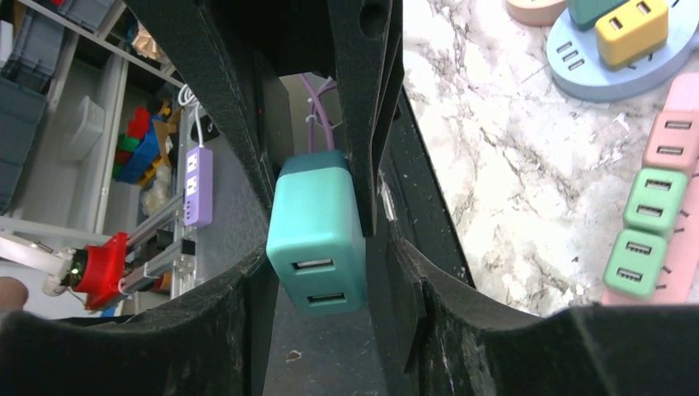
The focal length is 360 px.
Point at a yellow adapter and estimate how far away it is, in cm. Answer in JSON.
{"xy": [632, 28], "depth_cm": 26.1}
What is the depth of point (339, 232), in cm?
10.2
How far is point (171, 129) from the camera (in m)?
2.268
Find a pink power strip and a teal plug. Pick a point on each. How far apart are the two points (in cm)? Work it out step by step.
Pink power strip: at (673, 286), depth ≈ 24.2 cm
Teal plug: at (316, 242), depth ≈ 10.1 cm
Offset in the image plane ≈ 23.5 cm
Depth offset = 24.2 − 10.1 = 14.1 cm
Total distance = √(offset in the image plane² + depth offset²) = √(23.5² + 14.1²) = 27.4 cm
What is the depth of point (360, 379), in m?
0.400
